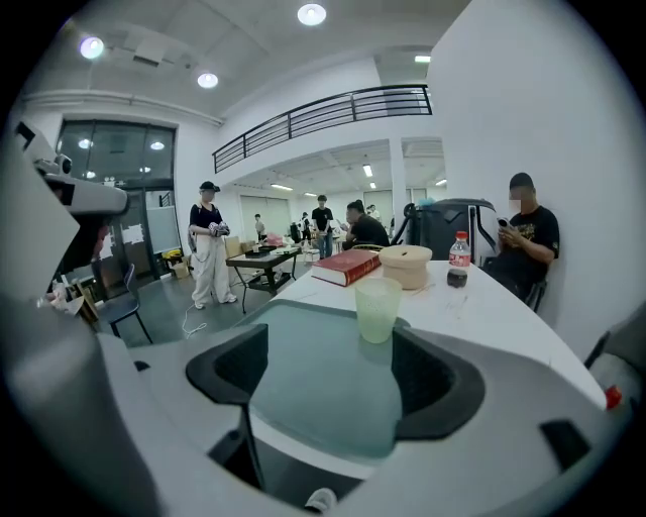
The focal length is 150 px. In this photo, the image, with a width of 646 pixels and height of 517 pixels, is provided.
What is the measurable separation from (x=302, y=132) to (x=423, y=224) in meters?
3.29

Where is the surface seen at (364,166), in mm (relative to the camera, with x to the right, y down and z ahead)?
(977, -2323, 3634)

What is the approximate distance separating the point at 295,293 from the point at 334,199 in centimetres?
645.9

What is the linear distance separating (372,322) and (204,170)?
6.09 metres

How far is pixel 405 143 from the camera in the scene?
2.47 metres

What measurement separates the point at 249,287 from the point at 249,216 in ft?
16.63

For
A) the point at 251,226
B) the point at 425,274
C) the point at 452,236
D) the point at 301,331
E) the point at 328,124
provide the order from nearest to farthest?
the point at 301,331 < the point at 425,274 < the point at 452,236 < the point at 328,124 < the point at 251,226

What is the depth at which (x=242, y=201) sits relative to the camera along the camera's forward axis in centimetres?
533.8

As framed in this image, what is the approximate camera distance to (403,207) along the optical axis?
8.270 feet

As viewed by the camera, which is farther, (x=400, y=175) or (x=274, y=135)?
(x=274, y=135)

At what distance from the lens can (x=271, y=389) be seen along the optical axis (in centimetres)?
16.2

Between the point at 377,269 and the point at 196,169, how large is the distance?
5861 millimetres

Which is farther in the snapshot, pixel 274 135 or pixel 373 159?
pixel 373 159

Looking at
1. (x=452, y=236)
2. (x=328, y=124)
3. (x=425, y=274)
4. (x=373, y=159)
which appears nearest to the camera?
(x=425, y=274)

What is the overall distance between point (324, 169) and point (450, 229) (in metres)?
4.01

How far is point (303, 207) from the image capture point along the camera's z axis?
6.36 m

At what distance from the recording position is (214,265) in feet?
5.98

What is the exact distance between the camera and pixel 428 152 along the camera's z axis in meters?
2.80

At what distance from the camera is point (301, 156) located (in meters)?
2.92

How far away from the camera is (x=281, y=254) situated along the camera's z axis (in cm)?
141.8

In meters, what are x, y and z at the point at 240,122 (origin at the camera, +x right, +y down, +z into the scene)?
(-2.665, -4.022, 3.399)

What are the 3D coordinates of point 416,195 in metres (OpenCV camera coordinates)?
(3.675, -2.438, 5.577)
